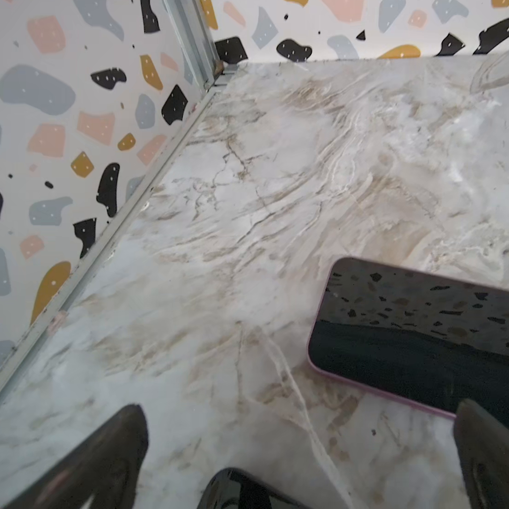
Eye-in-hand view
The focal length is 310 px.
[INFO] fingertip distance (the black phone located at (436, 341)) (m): 0.100
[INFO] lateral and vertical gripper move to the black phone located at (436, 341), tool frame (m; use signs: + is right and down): 0.072, 0.029
